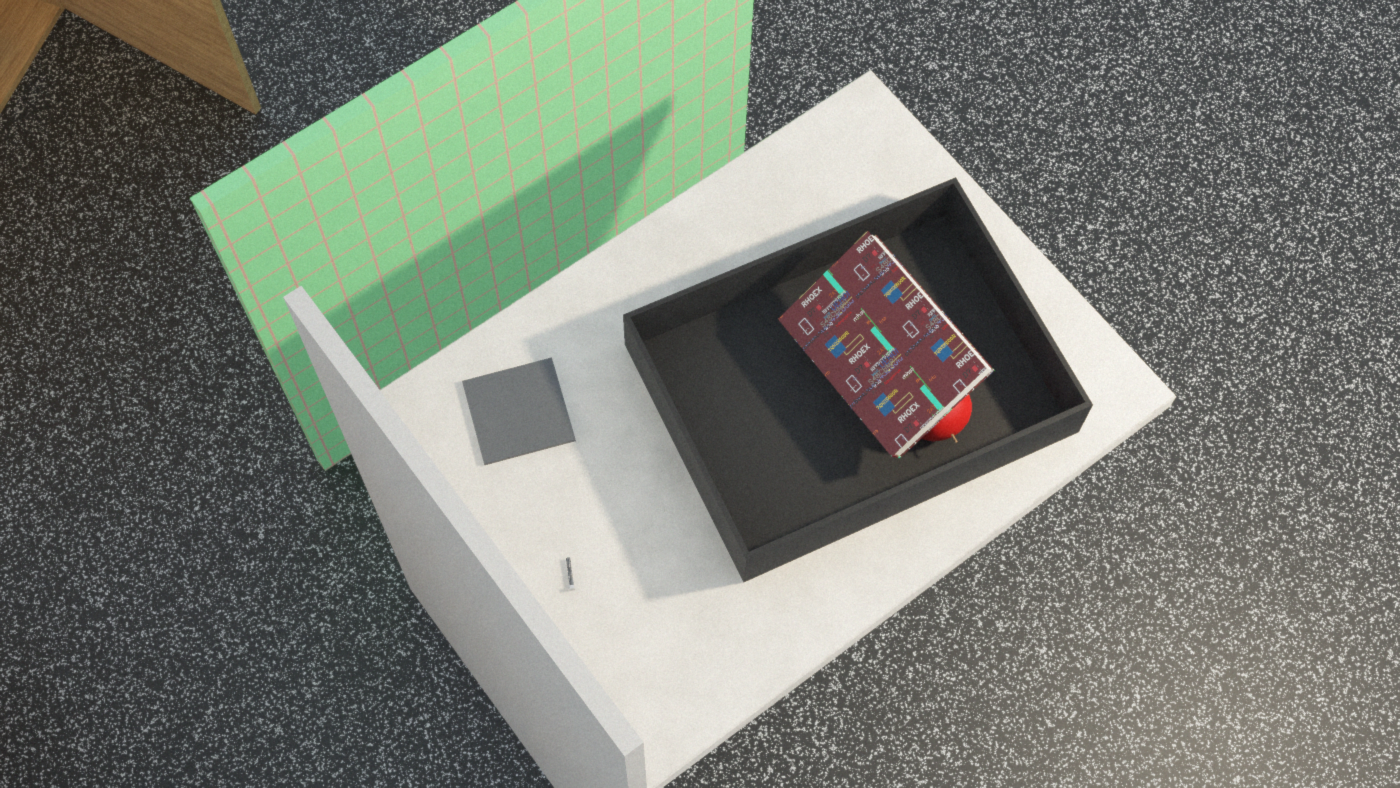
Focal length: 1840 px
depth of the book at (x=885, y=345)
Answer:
191 cm
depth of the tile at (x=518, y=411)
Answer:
197 cm
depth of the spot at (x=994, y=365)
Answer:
200 cm
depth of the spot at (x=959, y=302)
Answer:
203 cm
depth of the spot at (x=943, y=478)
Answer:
189 cm
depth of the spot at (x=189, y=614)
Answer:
253 cm
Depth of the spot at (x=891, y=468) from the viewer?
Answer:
195 cm
